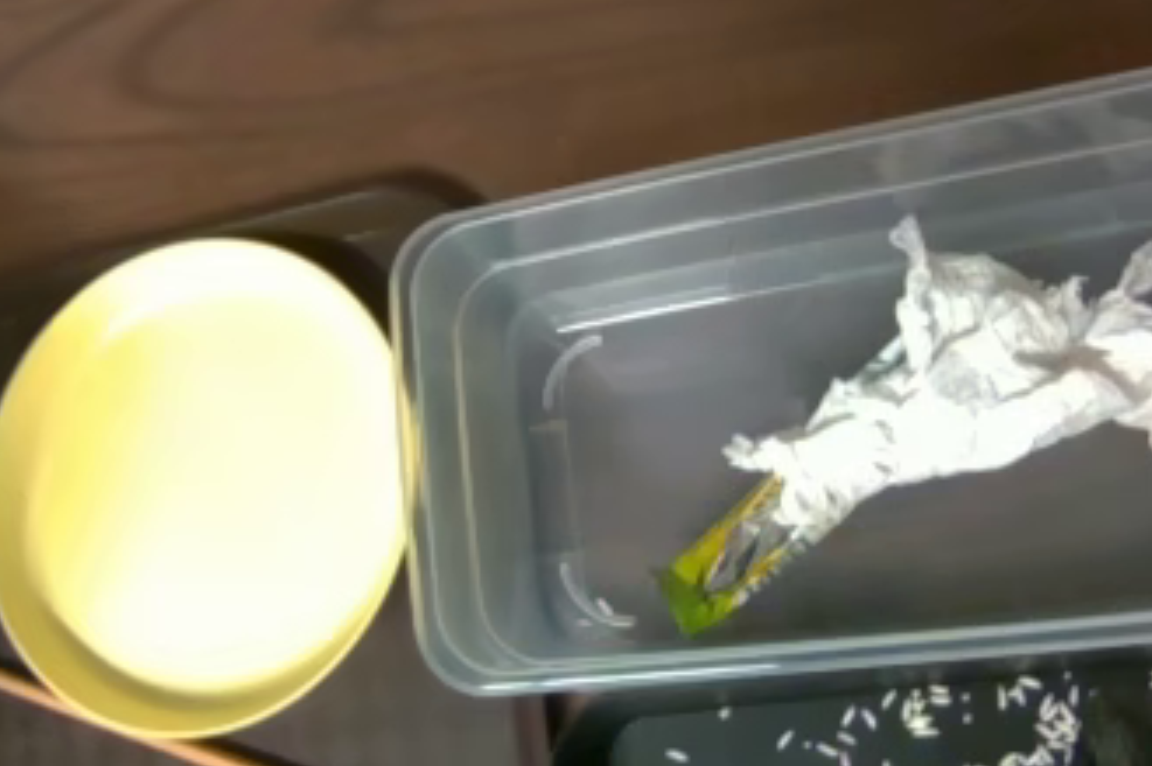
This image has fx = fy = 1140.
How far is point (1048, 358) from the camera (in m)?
0.314
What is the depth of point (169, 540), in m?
0.440
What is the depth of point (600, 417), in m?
0.395
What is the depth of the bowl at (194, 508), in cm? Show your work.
Real span ~ 18.6 cm
Edges: (192, 243), (192, 736)
Span in the image = 736 - 243 = 493 px
Distance = focal length * real span / span in the image = 1140 * 18.6 / 493 = 43.0 cm
